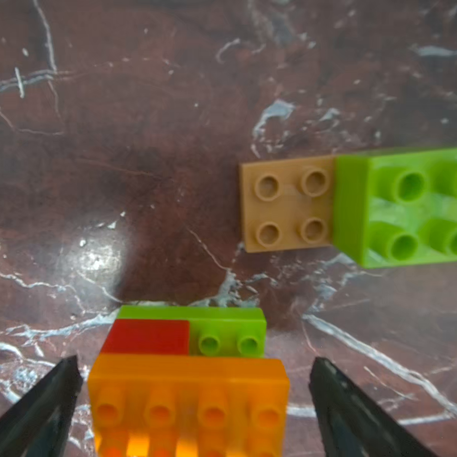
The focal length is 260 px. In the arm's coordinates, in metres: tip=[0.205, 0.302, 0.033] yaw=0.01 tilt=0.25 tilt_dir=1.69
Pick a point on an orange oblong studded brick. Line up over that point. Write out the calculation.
Orange oblong studded brick: pixel (192, 406)
Going straight down, the gripper lands at: (194, 370)
Gap right in the picture ≈ 0.000 m
Gap up in the picture ≈ 0.000 m
Picture right, in the arm's axes = (cos(yaw), sin(yaw)) = (cos(0.01), sin(0.01)) = (1.000, 0.010)
Picture up, in the arm's axes = (-sin(yaw), cos(yaw)) = (-0.010, 1.000)
Move = gap right × picture right + gap up × picture up = 0.000 × (1.000, 0.010) + 0.000 × (-0.010, 1.000) = (0.000, 0.000) m
New position = tip + move = (0.205, 0.302) + (0.000, 0.000) = (0.205, 0.302) m
Length of the move = √(0.000² + 0.000²) = 0.000 m
Already lined up (within 0.02 m)? 0.000 < 0.02, so yes
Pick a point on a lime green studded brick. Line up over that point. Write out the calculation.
Lime green studded brick: pixel (405, 198)
Going straight down, the gripper lands at: (194, 370)
Gap right in the picture ≈ 0.058 m
Gap up in the picture ≈ 0.061 m
Picture right, in the arm's axes = (cos(yaw), sin(yaw)) = (cos(0.01), sin(0.01)) = (1.000, 0.010)
Picture up, in the arm's axes = (-sin(yaw), cos(yaw)) = (-0.010, 1.000)
Move = gap right × picture right + gap up × picture up = 0.058 × (1.000, 0.010) + 0.061 × (-0.010, 1.000) = (0.057, 0.062) m
New position = tip + move = (0.205, 0.302) + (0.057, 0.062) = (0.262, 0.364) m
Length of the move = √(0.057² + 0.062²) = 0.084 m
Already lined up (within 0.02 m)? 0.084 ≥ 0.02, so no
